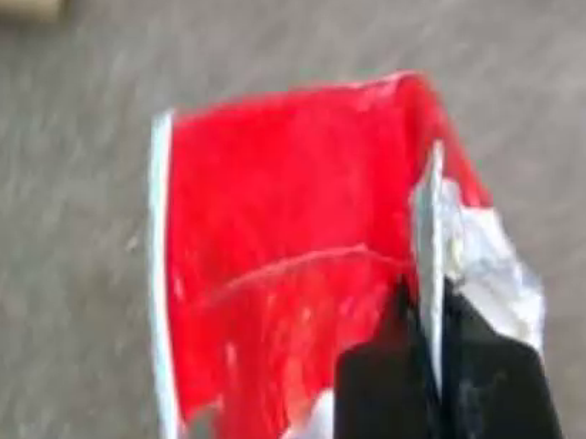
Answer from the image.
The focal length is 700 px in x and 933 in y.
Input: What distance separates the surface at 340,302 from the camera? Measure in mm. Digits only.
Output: 150
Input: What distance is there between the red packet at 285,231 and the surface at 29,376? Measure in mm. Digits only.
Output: 111
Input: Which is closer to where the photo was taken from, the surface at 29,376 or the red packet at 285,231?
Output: red packet at 285,231
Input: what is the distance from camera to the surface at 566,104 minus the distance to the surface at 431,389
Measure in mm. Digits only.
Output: 181
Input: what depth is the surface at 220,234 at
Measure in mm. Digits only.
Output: 162
